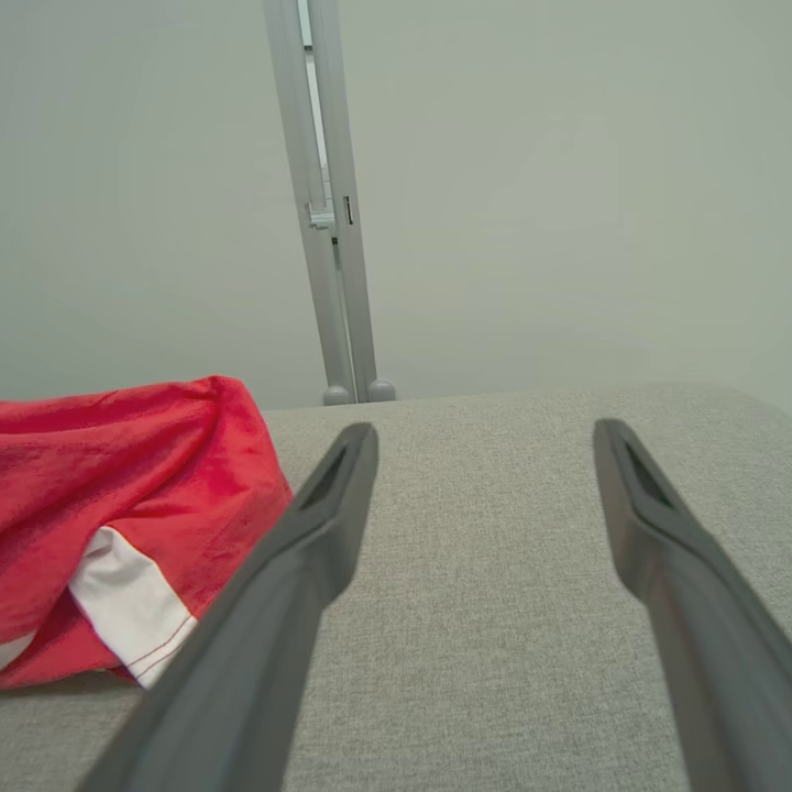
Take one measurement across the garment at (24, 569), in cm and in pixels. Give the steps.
Actual size ≈ 12.6 cm
Endpoints: (17, 403), (29, 683)
Size in the image = √((29 - 17)² + (683 - 403)²) = 280 px
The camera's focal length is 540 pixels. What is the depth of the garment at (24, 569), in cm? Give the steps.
Depth = focal length × actual size / size in the image = 540 × 12.6 / 280 = 24.3 cm
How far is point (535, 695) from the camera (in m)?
0.23
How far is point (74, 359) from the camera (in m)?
0.74
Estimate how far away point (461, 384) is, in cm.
83.6
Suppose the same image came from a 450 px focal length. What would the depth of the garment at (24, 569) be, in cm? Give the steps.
Depth = focal length × actual size / size in the image = 450 × 12.6 / 280 = 20.2 cm
